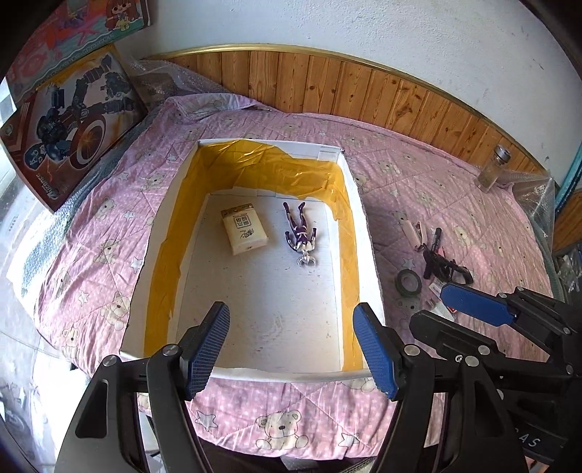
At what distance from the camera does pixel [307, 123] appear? Roughly 587 millimeters.
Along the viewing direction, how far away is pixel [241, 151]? Roughly 314 millimeters.
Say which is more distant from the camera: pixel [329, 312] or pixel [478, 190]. Pixel [478, 190].
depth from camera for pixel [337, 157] Roughly 321 millimeters.
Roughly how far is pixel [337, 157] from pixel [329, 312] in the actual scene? Roughly 230 millimeters.
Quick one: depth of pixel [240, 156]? Roughly 325 millimeters.
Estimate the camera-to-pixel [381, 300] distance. Roughly 177 millimeters.
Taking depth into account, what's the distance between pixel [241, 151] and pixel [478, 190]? Roughly 752 millimeters.
